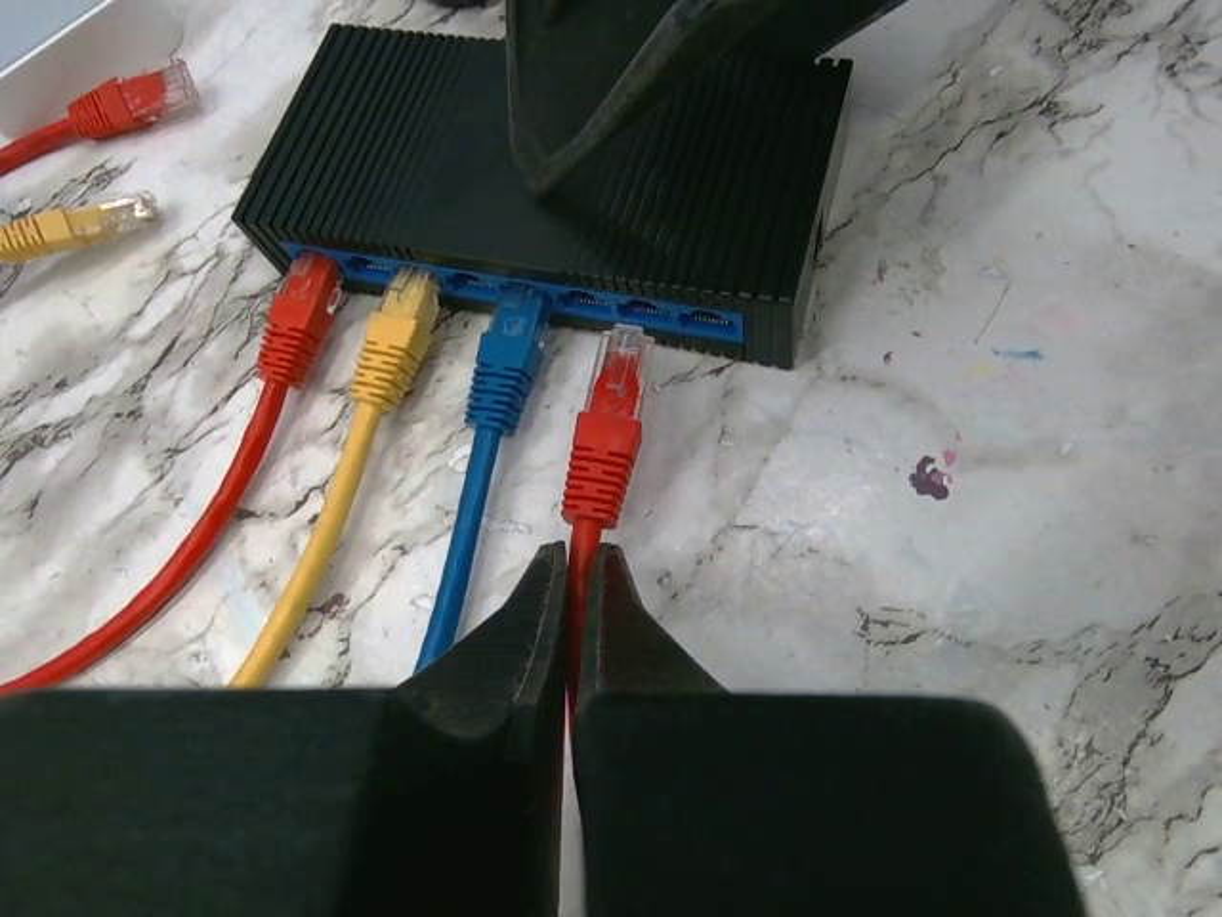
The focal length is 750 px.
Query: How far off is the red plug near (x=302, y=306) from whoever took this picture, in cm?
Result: 18.2 cm
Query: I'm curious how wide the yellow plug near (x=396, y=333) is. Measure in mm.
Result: 14 mm
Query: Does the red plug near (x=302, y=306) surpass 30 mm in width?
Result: no
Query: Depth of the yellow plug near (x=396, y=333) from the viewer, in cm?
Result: 17.6 cm
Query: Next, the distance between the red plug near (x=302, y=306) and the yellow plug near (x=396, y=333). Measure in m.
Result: 0.027 m
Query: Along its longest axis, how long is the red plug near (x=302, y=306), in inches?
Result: 1.3 in
